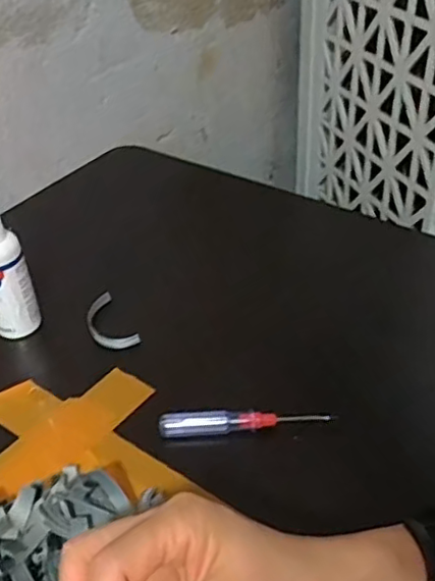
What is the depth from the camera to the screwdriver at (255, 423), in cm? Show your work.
Edges: (158, 427), (332, 416)
Physical size across the line of sight ≈ 12.3 cm
Size in pixels = √((332 − 158)² + (427 − 416)²) = 174 px
Focal length ≈ 640 px
Distance = focal length × physical size / size in pixels = 640 × 12.3 / 174 = 45.2 cm
